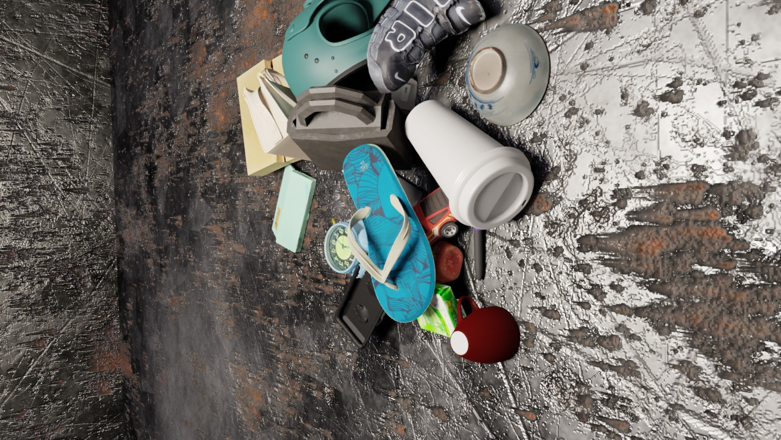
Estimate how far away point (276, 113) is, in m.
1.07
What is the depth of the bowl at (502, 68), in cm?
83.0
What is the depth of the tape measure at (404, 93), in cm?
99.2
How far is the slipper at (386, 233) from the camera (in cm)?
88.6
